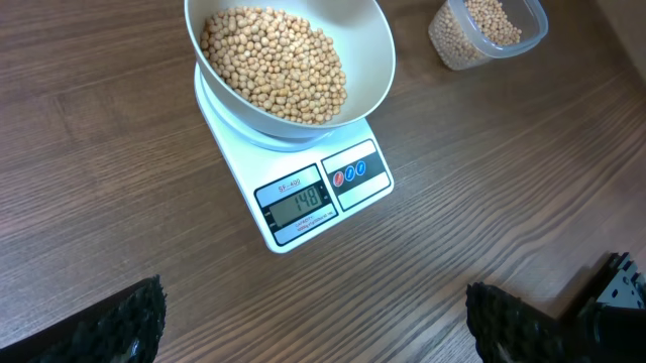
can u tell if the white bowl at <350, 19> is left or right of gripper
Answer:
right
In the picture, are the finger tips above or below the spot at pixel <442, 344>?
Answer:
above
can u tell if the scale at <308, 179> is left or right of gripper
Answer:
left
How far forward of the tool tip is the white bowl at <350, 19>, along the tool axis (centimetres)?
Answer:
26.9cm
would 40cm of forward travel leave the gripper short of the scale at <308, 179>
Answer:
nope
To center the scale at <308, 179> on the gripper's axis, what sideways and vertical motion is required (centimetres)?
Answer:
1.4cm left, 6.1cm down
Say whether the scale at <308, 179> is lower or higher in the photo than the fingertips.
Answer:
higher
